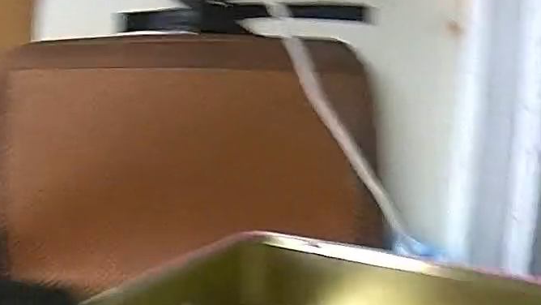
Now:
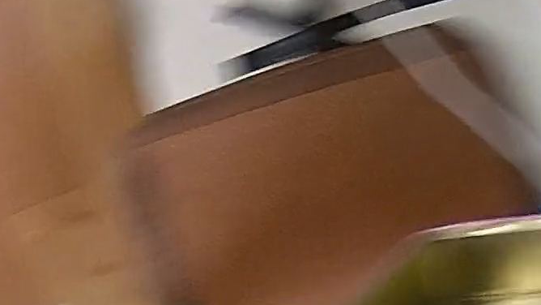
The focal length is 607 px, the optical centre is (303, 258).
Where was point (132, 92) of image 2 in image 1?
[24, 16]
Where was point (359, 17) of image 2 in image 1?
[267, 11]
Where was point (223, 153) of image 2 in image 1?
[87, 101]
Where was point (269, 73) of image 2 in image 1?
[160, 37]
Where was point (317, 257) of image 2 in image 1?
[146, 230]
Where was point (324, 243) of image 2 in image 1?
[157, 219]
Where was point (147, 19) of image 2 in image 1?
out of view
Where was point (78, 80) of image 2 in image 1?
out of view
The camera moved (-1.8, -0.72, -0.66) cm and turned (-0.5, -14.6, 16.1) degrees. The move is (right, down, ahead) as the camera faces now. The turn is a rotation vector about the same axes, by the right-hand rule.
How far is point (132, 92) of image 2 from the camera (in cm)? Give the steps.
Match in image 1: (24, 16)
Lens distortion: too large to triangulate
Depth ≈ 52.2 cm
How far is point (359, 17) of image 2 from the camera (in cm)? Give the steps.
Match in image 1: (267, 11)
Lens distortion: too large to triangulate
Depth ≈ 52.5 cm
